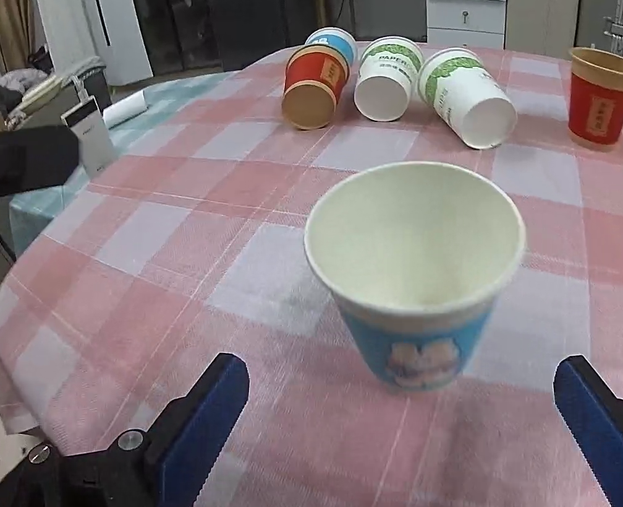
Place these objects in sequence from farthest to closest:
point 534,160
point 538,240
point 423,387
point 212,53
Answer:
point 212,53 → point 534,160 → point 538,240 → point 423,387

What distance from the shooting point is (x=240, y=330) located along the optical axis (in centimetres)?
23.0

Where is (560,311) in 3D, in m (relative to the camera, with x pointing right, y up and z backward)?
(0.143, -0.035, -0.184)

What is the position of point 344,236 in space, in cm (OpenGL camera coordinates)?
(1.3, 0.7, -15.4)

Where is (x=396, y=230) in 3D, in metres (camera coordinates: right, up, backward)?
(0.037, 0.010, -0.165)

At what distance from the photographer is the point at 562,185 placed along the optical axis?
0.840 feet

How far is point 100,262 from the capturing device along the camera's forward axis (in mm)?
313

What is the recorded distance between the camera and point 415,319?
4.34 inches

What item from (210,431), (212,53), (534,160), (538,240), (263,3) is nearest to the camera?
(210,431)

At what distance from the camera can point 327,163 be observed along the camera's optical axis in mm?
335

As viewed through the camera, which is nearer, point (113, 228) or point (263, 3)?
point (113, 228)

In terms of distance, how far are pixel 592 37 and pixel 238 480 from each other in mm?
1731

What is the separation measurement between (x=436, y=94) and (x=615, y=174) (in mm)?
184

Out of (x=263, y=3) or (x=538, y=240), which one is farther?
(x=263, y=3)

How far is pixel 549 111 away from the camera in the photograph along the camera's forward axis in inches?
13.70

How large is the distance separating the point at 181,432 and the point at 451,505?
0.127 m

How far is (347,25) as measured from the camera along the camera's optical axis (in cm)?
215.8

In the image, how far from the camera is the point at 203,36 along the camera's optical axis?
8.224ft

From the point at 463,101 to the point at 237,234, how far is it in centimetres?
21.6

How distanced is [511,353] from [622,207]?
0.569 ft

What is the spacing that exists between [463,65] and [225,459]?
36.0 centimetres

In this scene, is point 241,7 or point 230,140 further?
point 241,7

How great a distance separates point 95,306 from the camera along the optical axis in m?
0.274
